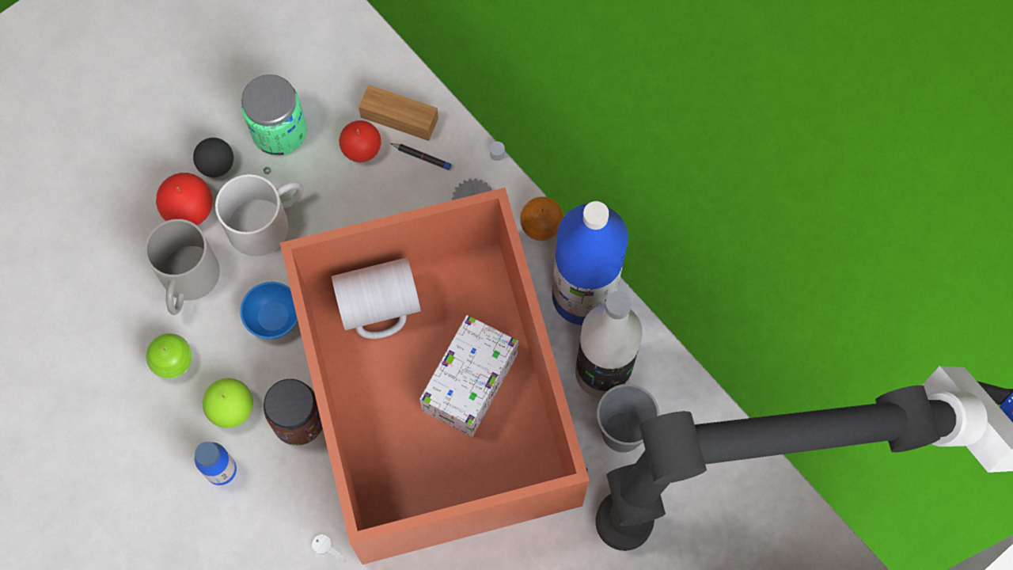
Ranking the spot at (x=967, y=126) and the mug located at (x=181, y=256) by distance from the camera, which comes out farther?
The spot at (x=967, y=126).

Check if the bottle located at (x=608, y=345) is closer to camera than the pen located at (x=423, y=156). (Y/N)
Y.

What's the range from the camera to the spot at (x=627, y=371)?
1.96 meters.

At what distance from the camera does the spot at (x=565, y=207) appear?
2.82 meters.

Quick check: how far is the spot at (x=884, y=61) from the mug located at (x=181, y=256)?
1.48 meters.

Need depth of the spot at (x=862, y=291) from the camera.
2.77 meters.

For the spot at (x=884, y=61) and the spot at (x=550, y=210), how much farther from the camera is the first?
0.83 meters.

If I'm looking through this camera, how far away is the spot at (x=301, y=286)?
1.98 meters.

